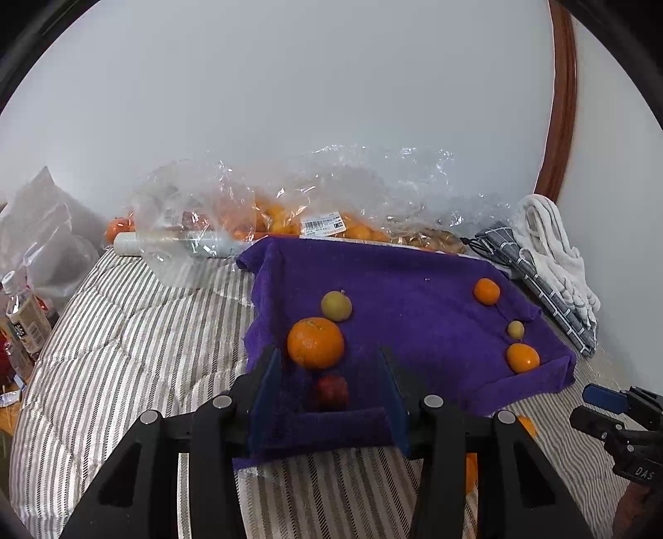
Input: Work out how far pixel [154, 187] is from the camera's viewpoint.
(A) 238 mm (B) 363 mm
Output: A
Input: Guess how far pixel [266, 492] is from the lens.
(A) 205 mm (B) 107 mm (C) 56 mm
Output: B
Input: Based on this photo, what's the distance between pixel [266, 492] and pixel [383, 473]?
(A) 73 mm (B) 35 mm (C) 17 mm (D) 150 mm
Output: A
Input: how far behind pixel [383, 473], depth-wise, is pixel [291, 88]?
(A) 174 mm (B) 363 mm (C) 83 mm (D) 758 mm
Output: A
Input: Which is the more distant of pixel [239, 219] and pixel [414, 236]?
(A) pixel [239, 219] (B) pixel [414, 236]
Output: B
